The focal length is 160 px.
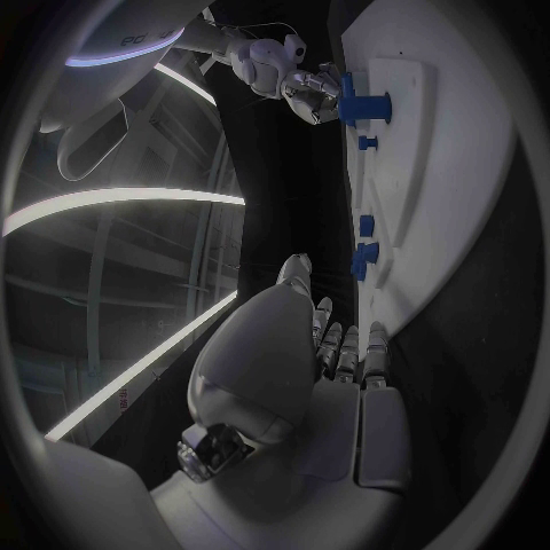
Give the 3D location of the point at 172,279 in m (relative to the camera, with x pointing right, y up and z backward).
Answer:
(-1.605, -0.046, -2.065)

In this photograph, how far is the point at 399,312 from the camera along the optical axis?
98 millimetres

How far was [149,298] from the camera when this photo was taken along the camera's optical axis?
1.768 meters

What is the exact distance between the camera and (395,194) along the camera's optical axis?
3.35 inches

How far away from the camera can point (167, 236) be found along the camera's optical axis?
188.6 centimetres

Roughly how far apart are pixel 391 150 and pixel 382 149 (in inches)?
0.97

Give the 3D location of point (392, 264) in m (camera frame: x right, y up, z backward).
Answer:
(0.101, 0.008, -0.115)

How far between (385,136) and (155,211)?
2.426 m

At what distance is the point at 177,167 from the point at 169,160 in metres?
0.174

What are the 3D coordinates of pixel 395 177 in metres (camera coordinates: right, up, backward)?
(0.083, 0.055, -0.082)

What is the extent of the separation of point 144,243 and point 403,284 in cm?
238.8

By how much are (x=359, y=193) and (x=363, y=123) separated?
0.348 feet

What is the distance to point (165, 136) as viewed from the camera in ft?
5.625

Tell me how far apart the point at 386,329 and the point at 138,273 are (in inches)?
95.49

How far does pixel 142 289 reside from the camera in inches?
65.43

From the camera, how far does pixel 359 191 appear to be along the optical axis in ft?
0.757

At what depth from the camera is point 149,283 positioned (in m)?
1.743

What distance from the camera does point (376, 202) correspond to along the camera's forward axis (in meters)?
0.139
